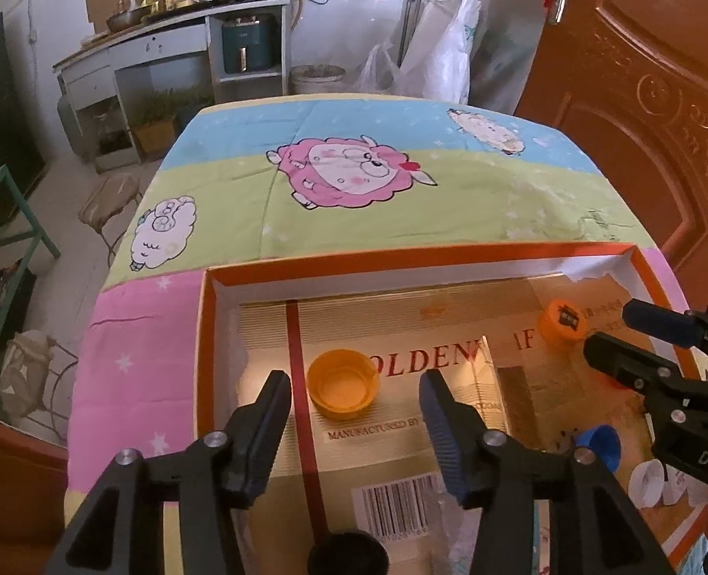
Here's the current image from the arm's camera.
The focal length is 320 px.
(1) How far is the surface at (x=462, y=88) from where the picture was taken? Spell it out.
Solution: one thousand twenty-two millimetres
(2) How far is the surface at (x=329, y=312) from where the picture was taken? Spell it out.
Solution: one hundred sixty millimetres
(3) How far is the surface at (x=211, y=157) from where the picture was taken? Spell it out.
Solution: two hundred fifty millimetres
